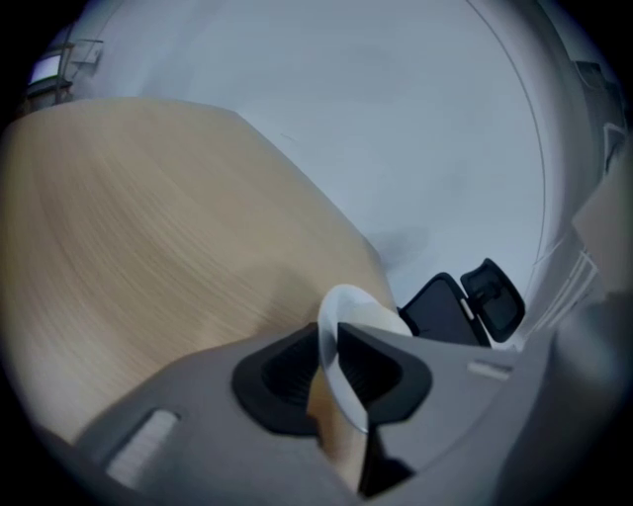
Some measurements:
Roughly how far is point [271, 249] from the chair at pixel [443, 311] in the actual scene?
Approx. 77.4 centimeters.
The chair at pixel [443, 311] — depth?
Approx. 54.2 centimeters.
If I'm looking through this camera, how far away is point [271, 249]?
Approx. 21.0 centimeters.
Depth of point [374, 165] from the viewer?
Approx. 52.0 centimeters.
